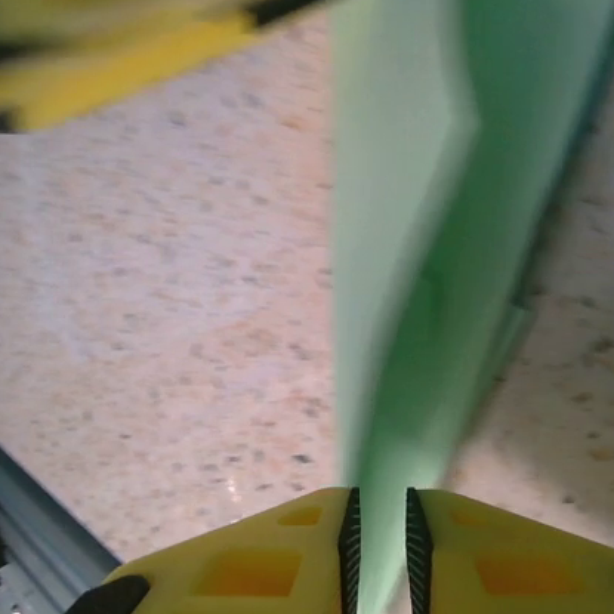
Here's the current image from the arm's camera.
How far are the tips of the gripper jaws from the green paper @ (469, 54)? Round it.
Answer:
7 cm
